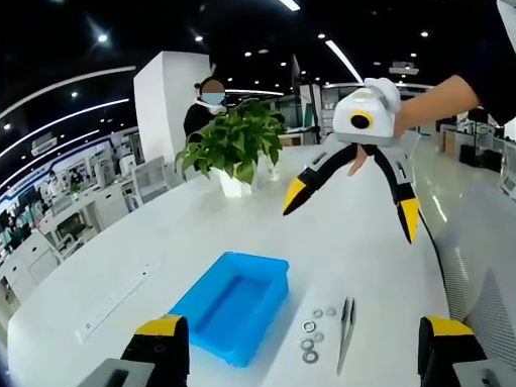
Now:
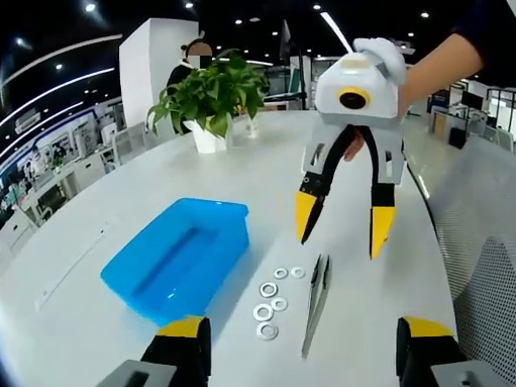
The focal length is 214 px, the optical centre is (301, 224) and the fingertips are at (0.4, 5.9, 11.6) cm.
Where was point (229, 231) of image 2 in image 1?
[274, 283]
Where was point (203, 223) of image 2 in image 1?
[247, 273]
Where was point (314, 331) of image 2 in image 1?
[345, 356]
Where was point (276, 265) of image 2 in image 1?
[313, 307]
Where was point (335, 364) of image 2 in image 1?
[361, 378]
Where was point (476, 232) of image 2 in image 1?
[473, 269]
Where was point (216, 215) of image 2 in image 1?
[260, 268]
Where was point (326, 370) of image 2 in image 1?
[354, 383]
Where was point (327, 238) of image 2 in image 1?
[351, 280]
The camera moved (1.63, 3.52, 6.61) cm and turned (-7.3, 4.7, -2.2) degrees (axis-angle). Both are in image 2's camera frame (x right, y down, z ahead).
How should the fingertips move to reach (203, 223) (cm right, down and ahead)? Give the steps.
Same point in image 1: (247, 273)
Lens distortion: too large to triangulate
Depth ≈ 27.9 cm
Right of the camera ≈ -13.9 cm
Down from the camera ≈ 0.0 cm
From the fingertips = (right, down, depth) - fingertips = (-13.9, 0.0, 27.9) - (0.4, 5.9, 11.6) = (-14.3, -5.9, 16.3) cm
Would the fingertips close on that exact spot? no
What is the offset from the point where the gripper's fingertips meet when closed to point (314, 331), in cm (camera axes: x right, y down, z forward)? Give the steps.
Same point in image 1: (345, 356)
Lens distortion: too large to triangulate
Depth ≈ 17.1 cm
Right of the camera ≈ 1.1 cm
Down from the camera ≈ 9.5 cm
From the fingertips = (right, down, depth) - fingertips = (1.1, 9.5, 17.1) - (0.4, 5.9, 11.6) = (0.7, 3.6, 5.5) cm
Would the fingertips close on that exact spot? no
